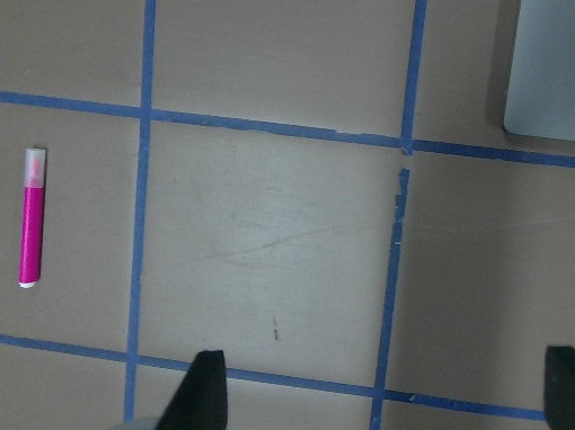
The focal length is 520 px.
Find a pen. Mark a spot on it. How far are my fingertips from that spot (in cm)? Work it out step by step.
Where the fingertips would meet: at (381, 359), depth ≈ 16.0 cm
Pen: at (34, 198), depth ≈ 48.8 cm
Ahead = object depth - fingertip depth = 48.8 - 16.0 = 32.8 cm
Right of the fingertips ≈ -29.9 cm
Down from the fingertips ≈ -3.3 cm
Straight-line distance = sqrt(ahead^2 + right^2 + down^2) = sqrt(32.8^2 + (-29.9)^2 + (-3.3)^2) = 44.5 cm
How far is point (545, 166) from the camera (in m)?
0.46
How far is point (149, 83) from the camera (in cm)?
47.5
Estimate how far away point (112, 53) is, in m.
0.47
